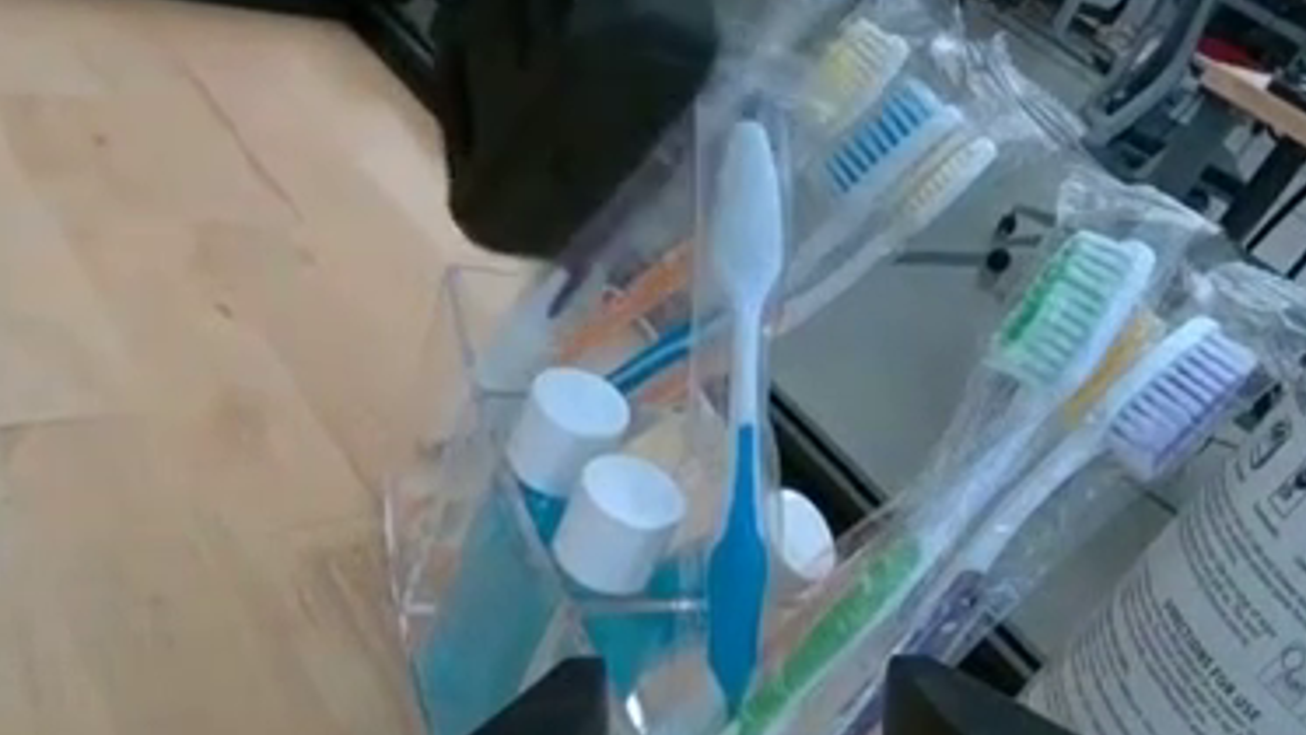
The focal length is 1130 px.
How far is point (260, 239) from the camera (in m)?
0.422
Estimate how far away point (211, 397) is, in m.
0.347
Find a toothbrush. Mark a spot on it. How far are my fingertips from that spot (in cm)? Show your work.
Where the fingertips would meet: at (745, 700), depth ≈ 10.9 cm
Toothbrush: at (744, 236), depth ≈ 20.1 cm
Ahead = object depth − fingertip depth = 20.1 − 10.9 = 9.2 cm
Right of the fingertips ≈ 0.9 cm
Down from the fingertips ≈ -6.7 cm
Straight-line distance = √(ahead² + right² + down²) = √(9.2² + 0.9² + (-6.7)²) = 11.4 cm
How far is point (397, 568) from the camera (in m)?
0.322
